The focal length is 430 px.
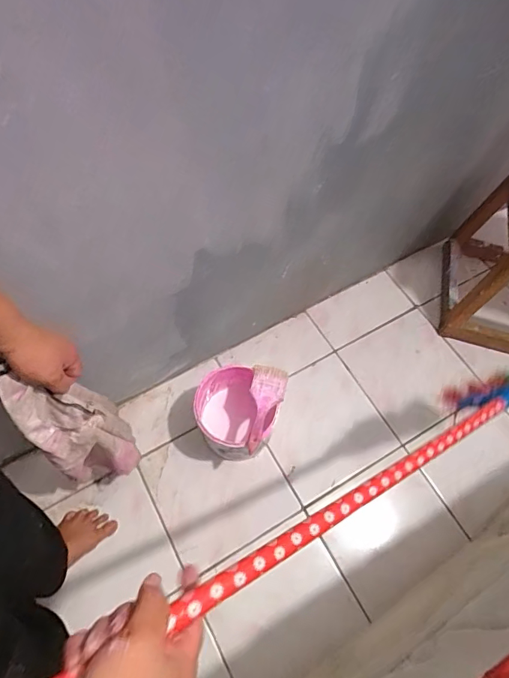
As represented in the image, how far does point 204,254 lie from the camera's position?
681 millimetres

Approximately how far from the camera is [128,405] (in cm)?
101.4

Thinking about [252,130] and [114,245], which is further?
[114,245]

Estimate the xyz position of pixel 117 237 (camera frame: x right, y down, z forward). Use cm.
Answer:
(-18.5, -13.7, 57.6)

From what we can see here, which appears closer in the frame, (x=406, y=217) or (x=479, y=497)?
(x=479, y=497)

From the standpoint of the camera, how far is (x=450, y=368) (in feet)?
3.561

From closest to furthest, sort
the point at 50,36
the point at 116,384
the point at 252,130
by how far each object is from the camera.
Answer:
the point at 50,36, the point at 252,130, the point at 116,384

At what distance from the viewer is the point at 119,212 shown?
53.4 cm

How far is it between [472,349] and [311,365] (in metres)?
0.427

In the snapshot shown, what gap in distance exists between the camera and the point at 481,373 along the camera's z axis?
42.08 inches

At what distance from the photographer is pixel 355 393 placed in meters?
1.046

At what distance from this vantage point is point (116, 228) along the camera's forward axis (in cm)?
55.9

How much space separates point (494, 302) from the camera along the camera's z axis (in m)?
1.232

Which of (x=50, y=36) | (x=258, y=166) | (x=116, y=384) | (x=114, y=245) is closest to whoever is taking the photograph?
(x=50, y=36)

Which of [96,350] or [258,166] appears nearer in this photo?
[258,166]

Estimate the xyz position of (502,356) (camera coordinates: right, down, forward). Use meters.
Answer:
(0.633, 0.044, 1.084)

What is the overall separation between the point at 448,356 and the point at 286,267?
527 mm

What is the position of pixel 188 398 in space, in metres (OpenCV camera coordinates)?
(-0.158, 0.143, 1.019)

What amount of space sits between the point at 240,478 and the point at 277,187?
648 mm

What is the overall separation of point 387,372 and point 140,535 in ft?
2.309

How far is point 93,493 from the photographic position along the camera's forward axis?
0.936 m

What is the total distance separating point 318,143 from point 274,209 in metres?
0.117

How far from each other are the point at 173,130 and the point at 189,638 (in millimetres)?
428
